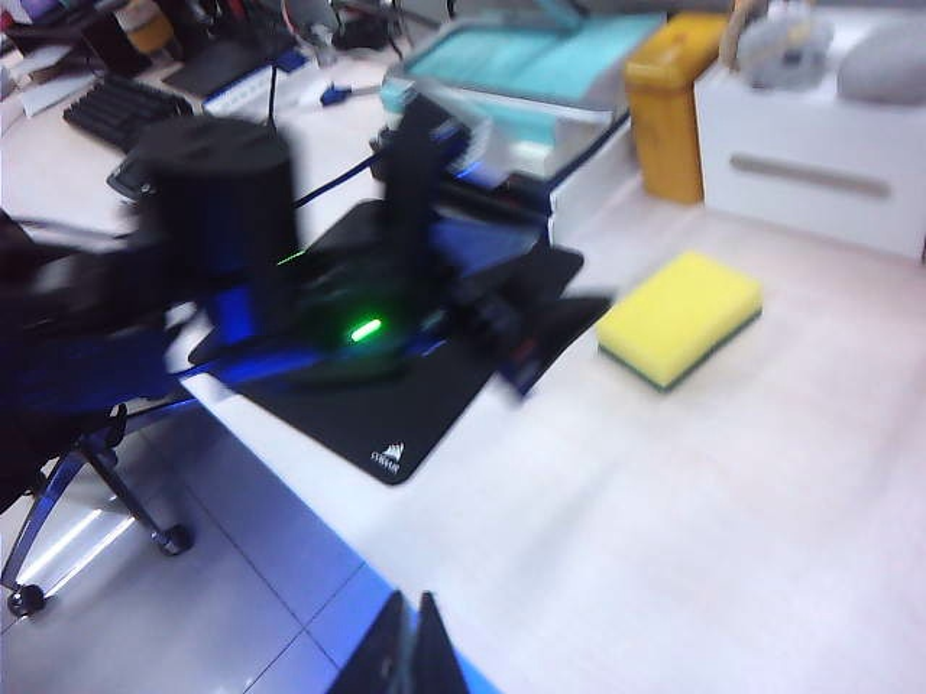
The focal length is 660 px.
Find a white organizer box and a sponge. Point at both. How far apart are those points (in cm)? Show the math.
White organizer box: pixel (815, 162), depth ≈ 47.5 cm
Sponge: pixel (696, 302), depth ≈ 47.3 cm
Offset in the image plane ≈ 13.2 cm
Depth offset = 47.5 − 47.3 = 0.2 cm
Distance = √(offset in the image plane² + depth offset²) = √(13.2² + 0.2²) = 13.2 cm
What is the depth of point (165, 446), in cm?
173.6
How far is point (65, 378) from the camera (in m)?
0.273
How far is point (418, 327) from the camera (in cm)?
32.1
